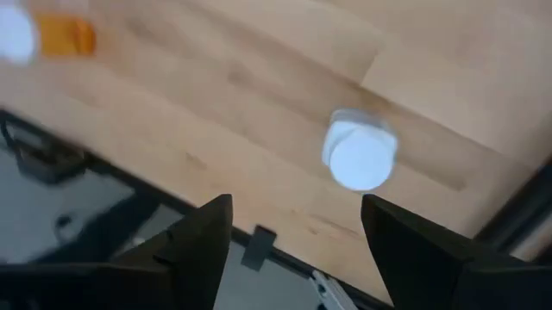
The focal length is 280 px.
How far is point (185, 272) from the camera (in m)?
0.06
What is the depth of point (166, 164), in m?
0.31
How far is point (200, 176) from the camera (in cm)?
30.1
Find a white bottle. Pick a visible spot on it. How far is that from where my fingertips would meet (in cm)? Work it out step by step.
Where the fingertips would meet: pixel (300, 205), depth ≈ 10.9 cm
White bottle: pixel (360, 151), depth ≈ 16.8 cm
Ahead = object depth − fingertip depth = 16.8 − 10.9 = 5.9 cm
Right of the fingertips ≈ 4.1 cm
Down from the fingertips ≈ -2.2 cm
Total distance = √(ahead² + right² + down²) = √(5.9² + 4.1² + (-2.2)²) = 7.5 cm
